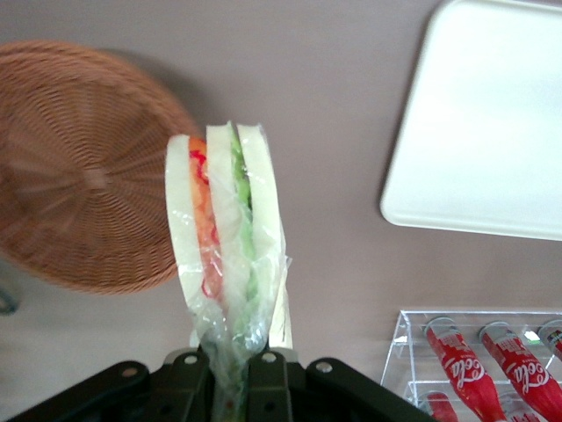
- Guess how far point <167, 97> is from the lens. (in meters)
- 0.333 m
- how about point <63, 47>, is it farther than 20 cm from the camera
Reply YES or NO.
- YES
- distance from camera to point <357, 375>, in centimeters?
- 10.8 cm
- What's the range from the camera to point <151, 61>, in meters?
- 0.365 m
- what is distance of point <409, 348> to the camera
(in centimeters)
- 58.6 cm
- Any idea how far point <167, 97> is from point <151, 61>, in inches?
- 2.6 in
